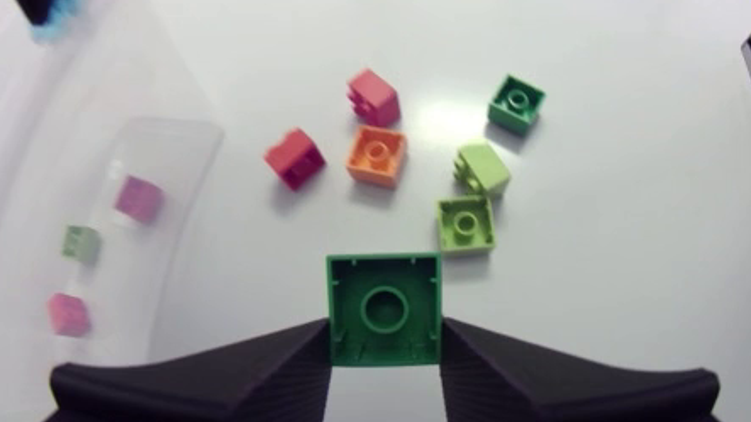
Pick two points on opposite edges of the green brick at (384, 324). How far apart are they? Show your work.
Actual size: about 3.3 cm
Edges: (383, 254), (386, 364)
Size in pixels = sqrt((386 - 383)^2 + (364 - 254)^2) = 110 px
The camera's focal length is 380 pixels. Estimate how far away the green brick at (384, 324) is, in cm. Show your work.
Depth = focal length * actual size / size in pixels = 380 * 3.3 / 110 = 11.4 cm
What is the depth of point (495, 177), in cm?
21.7
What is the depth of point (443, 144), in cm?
26.1
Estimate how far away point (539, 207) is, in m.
0.239
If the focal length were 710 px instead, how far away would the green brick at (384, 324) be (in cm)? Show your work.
Depth = focal length * actual size / size in pixels = 710 * 3.3 / 110 = 21.3 cm
